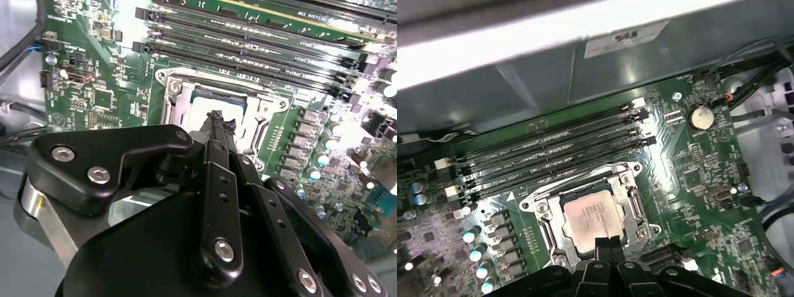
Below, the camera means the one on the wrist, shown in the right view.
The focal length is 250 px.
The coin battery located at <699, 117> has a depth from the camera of 0.205 m.
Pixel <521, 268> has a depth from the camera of 0.188 m.
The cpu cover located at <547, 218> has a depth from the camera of 0.193 m.
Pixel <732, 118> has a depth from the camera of 0.229 m.
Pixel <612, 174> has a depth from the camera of 0.197 m.
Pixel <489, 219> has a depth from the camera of 0.189 m.
